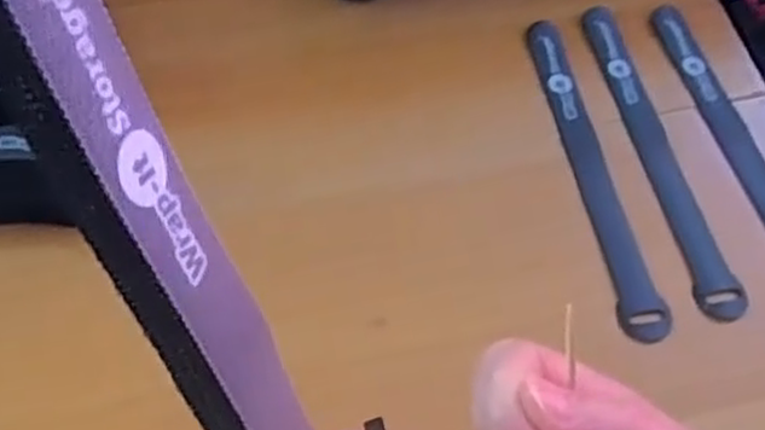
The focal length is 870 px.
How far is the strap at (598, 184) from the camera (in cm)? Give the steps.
Edge pixels: (528, 28), (654, 343)
Physical size ≈ 18.5 cm
Apparent size = sqrt((654 - 528)^2 + (343 - 28)^2) = 339 px
Distance = focal length * physical size / apparent size = 870 * 18.5 / 339 = 47.5 cm
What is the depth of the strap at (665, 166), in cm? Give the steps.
Edge pixels: (585, 15), (732, 321)
Physical size ≈ 18.8 cm
Apparent size = sqrt((732 - 585)^2 + (321 - 15)^2) = 339 px
Distance = focal length * physical size / apparent size = 870 * 18.8 / 339 = 48.2 cm
